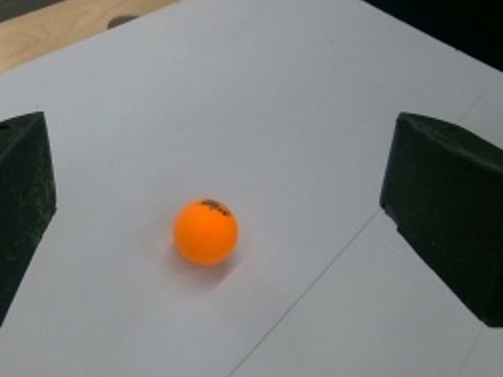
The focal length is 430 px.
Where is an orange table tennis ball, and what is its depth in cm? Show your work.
Location: (204, 224)
Edge pixels: (206, 200), (206, 264)
Size in the image = 264 − 200 = 64 px
Real size ≈ 3.8 cm
Distance from the camera = focal length × real size / size in the image = 430 × 3.8 / 64 = 25.5 cm
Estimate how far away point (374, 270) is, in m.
0.289
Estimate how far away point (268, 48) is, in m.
0.441
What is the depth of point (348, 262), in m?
0.290
